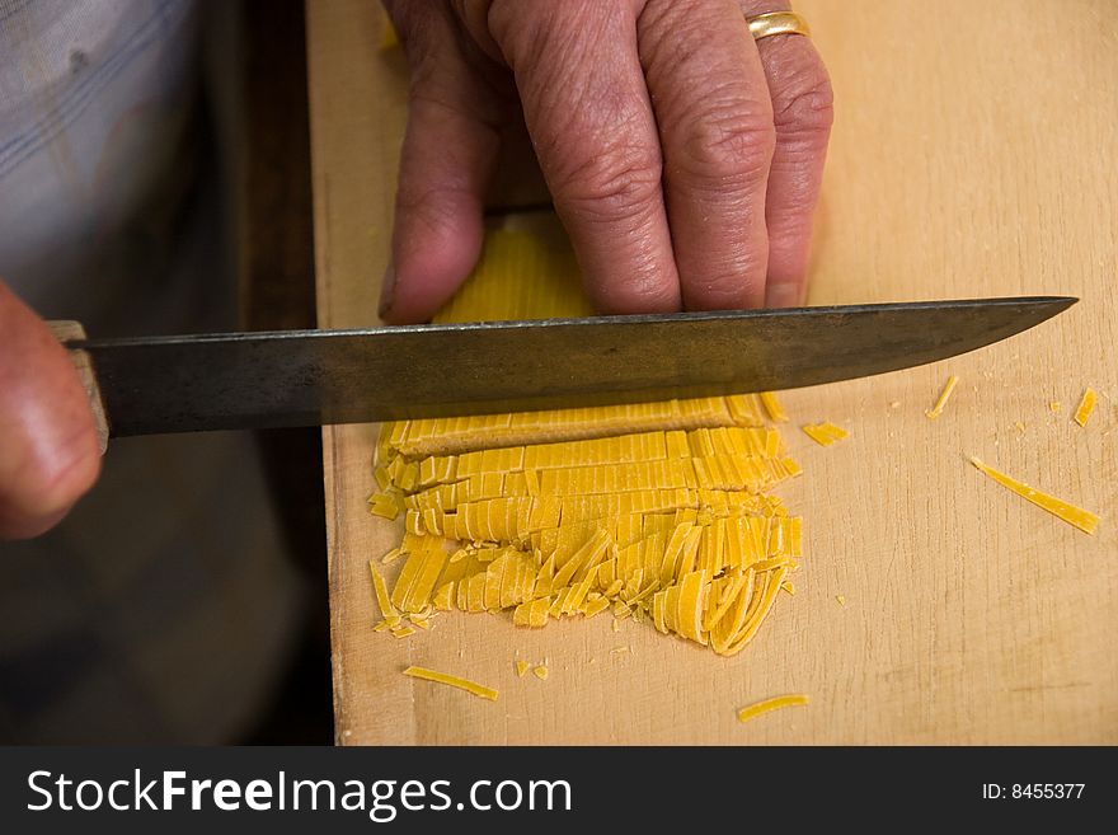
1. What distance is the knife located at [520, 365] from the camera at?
The knife located at [520, 365] sits about 372mm away.
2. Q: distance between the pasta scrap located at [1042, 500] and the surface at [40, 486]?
Close to 224mm.
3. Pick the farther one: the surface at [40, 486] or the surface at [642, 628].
Farther: the surface at [642, 628]
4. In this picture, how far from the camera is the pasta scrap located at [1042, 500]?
The depth is 379mm.
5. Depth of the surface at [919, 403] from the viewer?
Estimated at 393mm.
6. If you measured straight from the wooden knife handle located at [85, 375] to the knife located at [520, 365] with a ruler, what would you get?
Just about 96mm.
